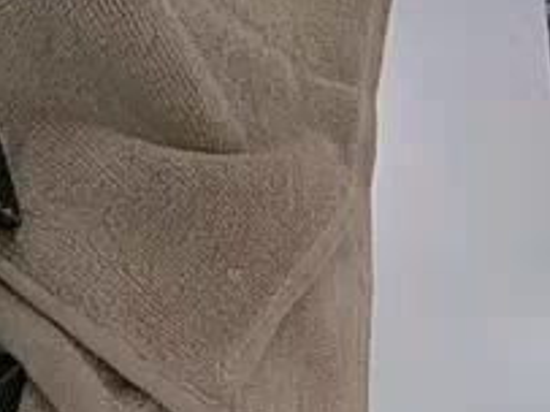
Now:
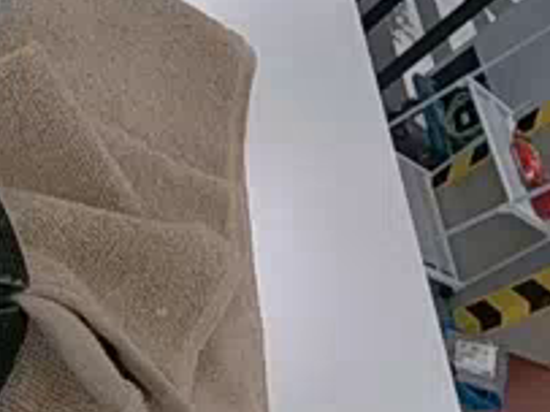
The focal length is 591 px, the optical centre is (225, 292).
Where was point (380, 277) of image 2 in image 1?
[517, 209]
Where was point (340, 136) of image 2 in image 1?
[492, 30]
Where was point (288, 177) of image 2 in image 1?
[428, 79]
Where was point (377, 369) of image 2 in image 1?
[501, 318]
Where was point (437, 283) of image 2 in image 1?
hidden
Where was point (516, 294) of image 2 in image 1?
out of view
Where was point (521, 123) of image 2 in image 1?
out of view
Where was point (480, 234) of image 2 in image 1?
out of view
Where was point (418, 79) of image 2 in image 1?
out of view
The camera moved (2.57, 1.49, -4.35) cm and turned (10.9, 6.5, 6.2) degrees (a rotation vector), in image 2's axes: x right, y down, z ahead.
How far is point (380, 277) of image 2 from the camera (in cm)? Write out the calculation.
Same point in image 1: (517, 209)
Lens distortion: small
Corrected for the turn = (517, 209) rotated by (-10.9, -6.5, -6.2) degrees = (431, 297)
Parallax in x = 431 − 380 = 51 px
Pixels from centre = 431 − 225 = 206 px
Depth = (focal length × move right − pixels from centre × move ahead) ÷ parallax = (591 × 2.57 − 206 × (-4.35)) ÷ 51 = (1518.87 − (-896.1)) ÷ 51 = 2414.97 ÷ 51 = 47.4 cm
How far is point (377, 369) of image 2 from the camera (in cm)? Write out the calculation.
Same point in image 1: (501, 318)
Lens distortion: small
Corrected for the turn = (501, 318) rotated by (-10.9, -6.5, -6.2) degrees = (435, 403)
Parallax in x = 435 − 377 = 58 px
Pixels from centre = 435 − 225 = 210 px
Depth = (focal length × move right − pixels from centre × move ahead) ÷ parallax = (591 × 2.57 − 210 × (-4.35)) ÷ 58 = (1518.87 − (-913.5)) ÷ 58 = 2432.37 ÷ 58 = 41.9 cm
